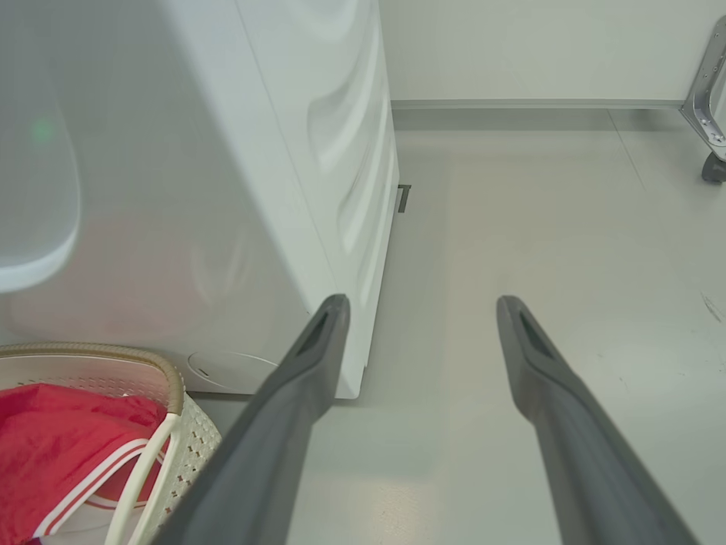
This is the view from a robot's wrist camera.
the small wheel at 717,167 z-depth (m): 0.61
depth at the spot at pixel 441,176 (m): 0.78
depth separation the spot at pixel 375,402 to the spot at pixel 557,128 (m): 0.37
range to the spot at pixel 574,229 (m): 0.62
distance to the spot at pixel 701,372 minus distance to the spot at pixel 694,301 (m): -0.07
